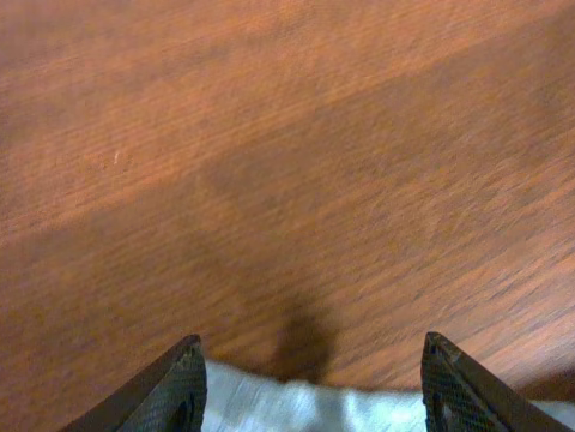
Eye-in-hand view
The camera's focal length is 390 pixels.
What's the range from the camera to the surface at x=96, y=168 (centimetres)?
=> 14.1 centimetres.
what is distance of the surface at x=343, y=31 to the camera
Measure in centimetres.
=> 15.1 centimetres.
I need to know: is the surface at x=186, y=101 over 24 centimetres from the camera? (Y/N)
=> N.
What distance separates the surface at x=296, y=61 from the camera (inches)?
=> 5.8 inches.
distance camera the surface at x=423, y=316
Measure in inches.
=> 4.7 inches.
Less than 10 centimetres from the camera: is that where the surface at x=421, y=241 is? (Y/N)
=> N.
